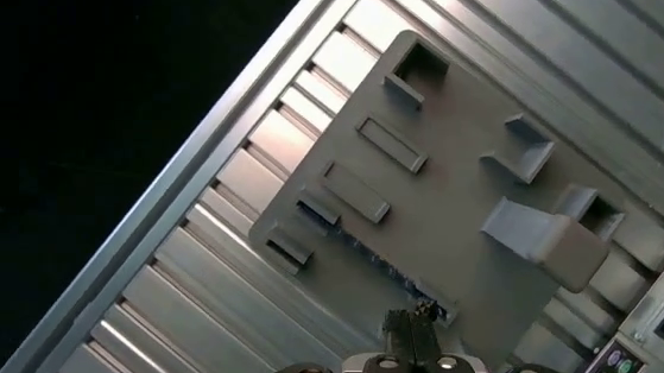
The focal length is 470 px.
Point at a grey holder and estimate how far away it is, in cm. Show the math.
Pixel: (550, 240)
Edge pixels: (530, 261), (562, 215)
Size in pixels = √((562 − 530)² + (261 − 215)²) = 56 px
True size ≈ 2.7 cm
Distance = focal length × true size ÷ size in pixels = 470 × 2.7 ÷ 56 = 22.7 cm
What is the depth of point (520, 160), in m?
0.358
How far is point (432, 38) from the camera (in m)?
0.376
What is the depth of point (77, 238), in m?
1.167
